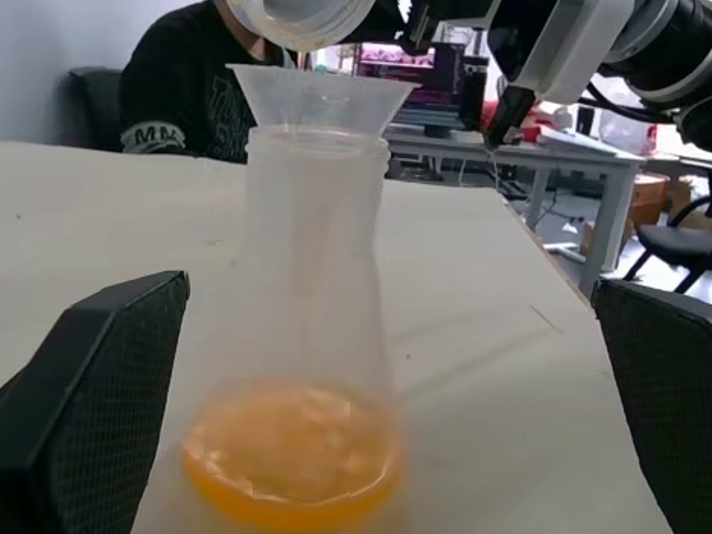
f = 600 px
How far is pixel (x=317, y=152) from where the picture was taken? 158 mm
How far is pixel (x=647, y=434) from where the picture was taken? 84 mm
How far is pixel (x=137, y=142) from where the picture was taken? 945 mm
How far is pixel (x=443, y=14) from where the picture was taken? 220 mm
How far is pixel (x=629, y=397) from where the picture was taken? 90 mm
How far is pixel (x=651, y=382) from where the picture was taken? 83 mm
